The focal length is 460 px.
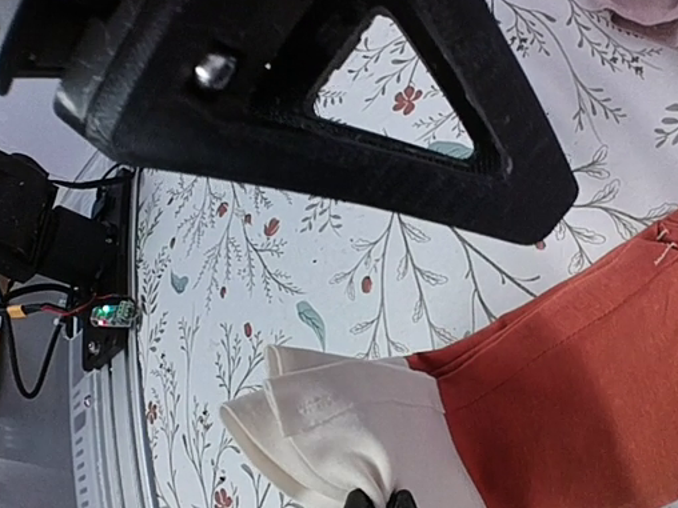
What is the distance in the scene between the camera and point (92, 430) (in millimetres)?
318

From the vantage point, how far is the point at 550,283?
15.7cm

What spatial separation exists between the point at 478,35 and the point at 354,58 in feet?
0.76

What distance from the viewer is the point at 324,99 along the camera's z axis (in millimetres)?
277

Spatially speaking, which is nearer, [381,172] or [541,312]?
[381,172]

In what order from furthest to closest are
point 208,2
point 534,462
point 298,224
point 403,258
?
1. point 298,224
2. point 403,258
3. point 534,462
4. point 208,2

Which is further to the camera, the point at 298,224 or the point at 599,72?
the point at 298,224

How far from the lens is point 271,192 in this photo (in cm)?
27.5

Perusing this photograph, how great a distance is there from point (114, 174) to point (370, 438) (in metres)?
0.46

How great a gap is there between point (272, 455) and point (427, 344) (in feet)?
0.32

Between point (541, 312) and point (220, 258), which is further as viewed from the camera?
point (220, 258)

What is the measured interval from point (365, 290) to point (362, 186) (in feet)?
0.45

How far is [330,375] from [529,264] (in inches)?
3.87

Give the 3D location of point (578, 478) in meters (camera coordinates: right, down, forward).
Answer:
(0.075, 0.070, 0.117)

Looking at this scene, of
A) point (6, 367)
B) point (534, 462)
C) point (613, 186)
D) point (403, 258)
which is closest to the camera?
point (534, 462)

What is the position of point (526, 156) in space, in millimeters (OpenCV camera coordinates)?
(32, -17, 72)

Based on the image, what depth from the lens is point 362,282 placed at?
8.27 inches

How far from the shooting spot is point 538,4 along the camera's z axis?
8.06 inches

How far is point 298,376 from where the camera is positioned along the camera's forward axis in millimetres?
105

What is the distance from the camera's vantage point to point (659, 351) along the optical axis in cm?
11.5

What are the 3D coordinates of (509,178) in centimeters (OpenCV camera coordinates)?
(2.9, -1.3, 7.4)

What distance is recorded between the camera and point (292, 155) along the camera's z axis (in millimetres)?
69

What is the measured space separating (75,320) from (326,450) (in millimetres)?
385
